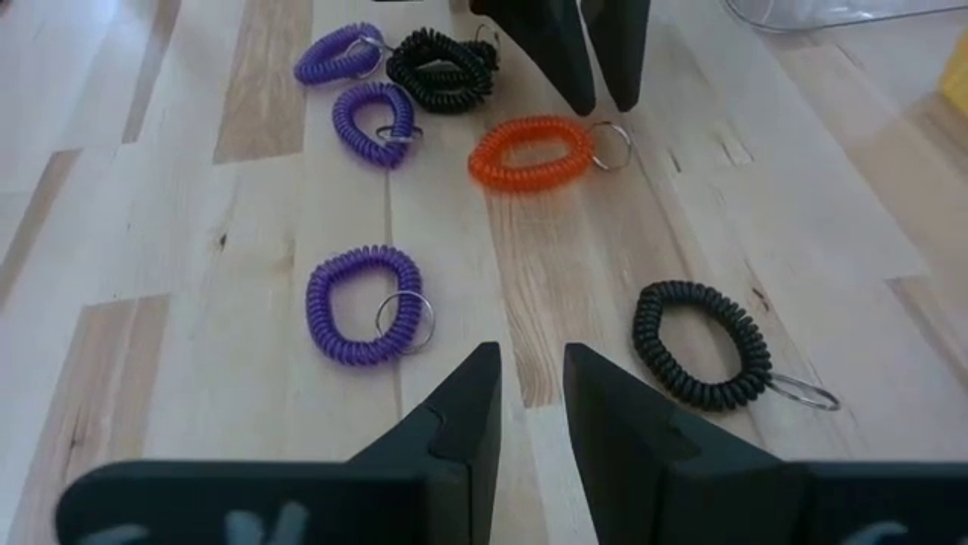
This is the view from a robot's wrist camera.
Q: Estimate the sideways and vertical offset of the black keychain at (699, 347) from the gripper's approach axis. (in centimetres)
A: right: 7 centimetres / down: 4 centimetres
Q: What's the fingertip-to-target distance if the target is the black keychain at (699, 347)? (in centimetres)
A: roughly 10 centimetres
